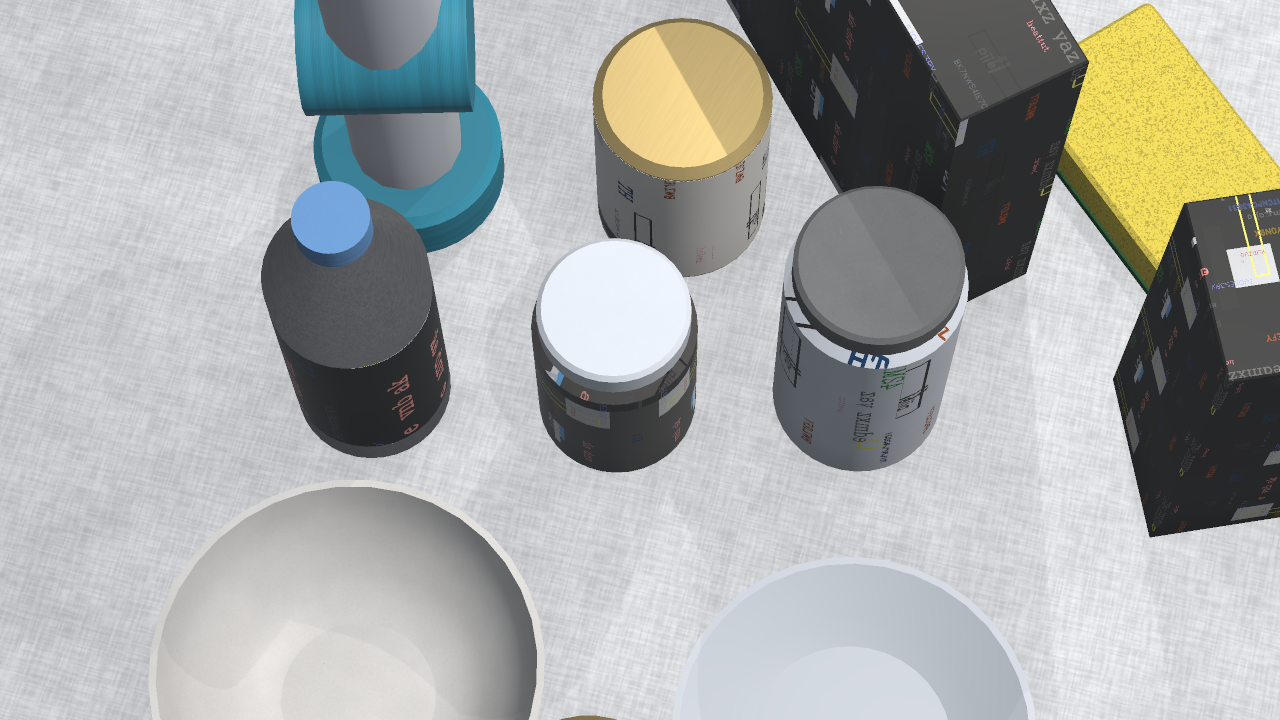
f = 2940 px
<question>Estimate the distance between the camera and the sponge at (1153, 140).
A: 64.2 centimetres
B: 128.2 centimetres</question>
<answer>B: 128.2 centimetres</answer>
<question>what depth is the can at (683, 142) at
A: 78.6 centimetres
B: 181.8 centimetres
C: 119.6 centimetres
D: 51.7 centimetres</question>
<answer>C: 119.6 centimetres</answer>
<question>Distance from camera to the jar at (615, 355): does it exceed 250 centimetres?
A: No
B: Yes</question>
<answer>A: No</answer>
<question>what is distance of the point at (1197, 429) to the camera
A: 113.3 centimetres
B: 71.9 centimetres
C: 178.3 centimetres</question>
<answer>A: 113.3 centimetres</answer>
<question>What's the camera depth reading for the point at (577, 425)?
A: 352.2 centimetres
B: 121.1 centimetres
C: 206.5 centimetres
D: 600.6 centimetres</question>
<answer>B: 121.1 centimetres</answer>
